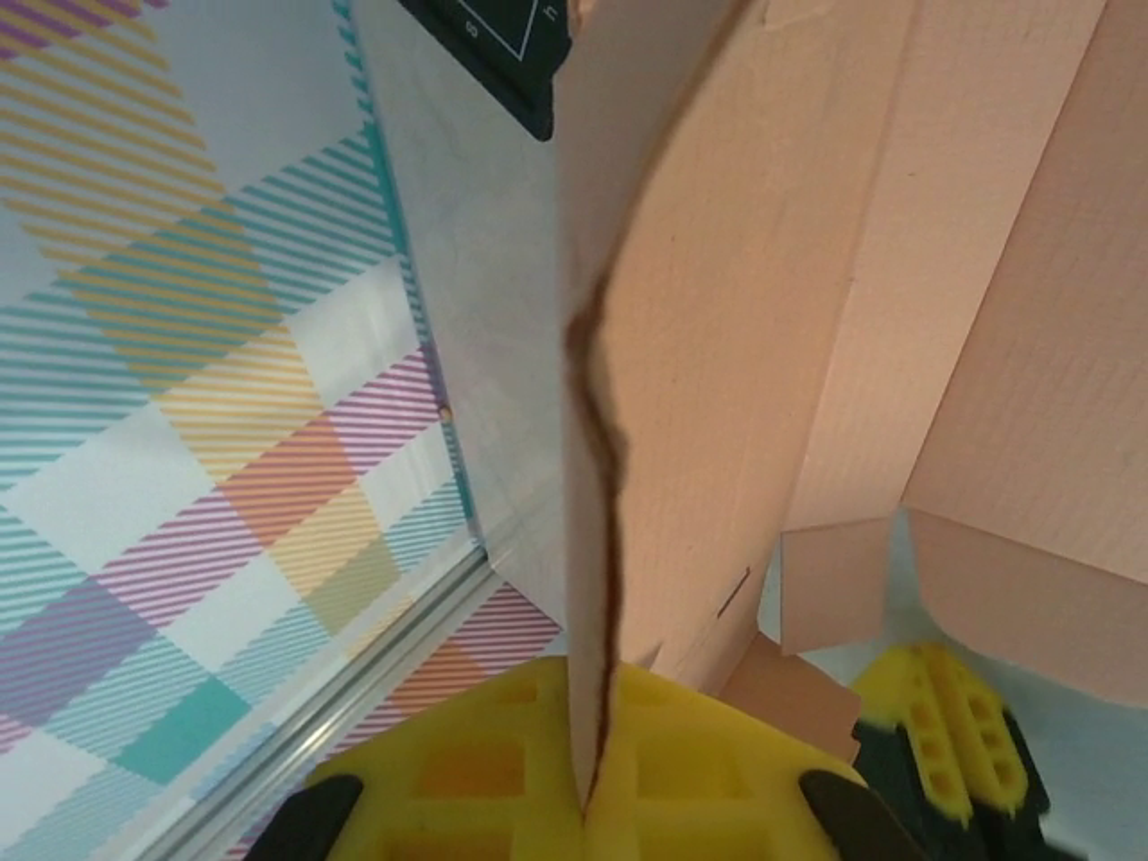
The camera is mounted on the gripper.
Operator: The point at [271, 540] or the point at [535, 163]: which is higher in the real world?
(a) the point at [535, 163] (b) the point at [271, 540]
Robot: b
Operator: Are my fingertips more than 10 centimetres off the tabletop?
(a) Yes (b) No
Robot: a
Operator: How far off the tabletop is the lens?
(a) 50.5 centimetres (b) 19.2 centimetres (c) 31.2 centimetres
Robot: b
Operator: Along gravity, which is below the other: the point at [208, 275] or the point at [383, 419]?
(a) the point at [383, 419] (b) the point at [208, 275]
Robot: a
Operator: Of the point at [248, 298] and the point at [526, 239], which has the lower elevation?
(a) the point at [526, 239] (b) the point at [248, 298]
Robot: a
